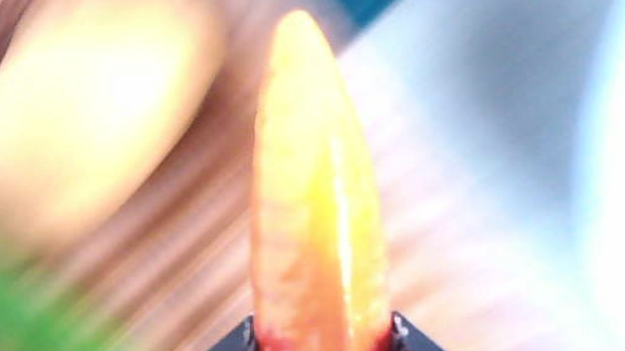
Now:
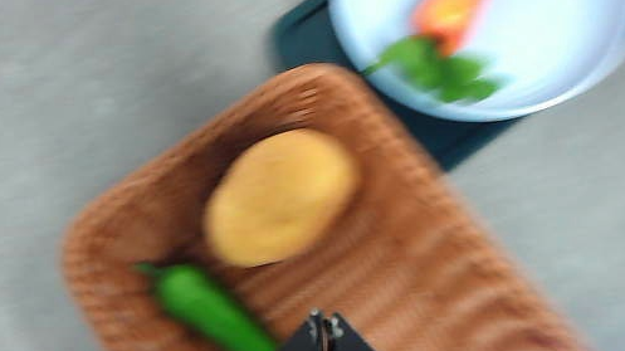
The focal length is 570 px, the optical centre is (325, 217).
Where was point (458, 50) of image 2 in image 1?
out of view
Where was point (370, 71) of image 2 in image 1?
out of view
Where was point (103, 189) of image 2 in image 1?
out of view
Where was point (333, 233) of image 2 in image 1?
[176, 148]
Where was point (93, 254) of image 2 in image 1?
out of view
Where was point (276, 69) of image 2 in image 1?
out of view
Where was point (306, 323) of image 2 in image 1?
on the gripper
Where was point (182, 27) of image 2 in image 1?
out of view
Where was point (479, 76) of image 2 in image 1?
out of view
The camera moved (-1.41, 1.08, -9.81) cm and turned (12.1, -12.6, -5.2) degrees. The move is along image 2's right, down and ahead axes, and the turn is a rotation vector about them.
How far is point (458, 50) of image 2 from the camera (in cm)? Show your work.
Match in image 1: out of view, so can't triangulate
Depth ≈ 38.6 cm
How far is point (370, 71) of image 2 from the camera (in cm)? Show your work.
Match in image 1: out of view, so can't triangulate
Depth ≈ 38.8 cm
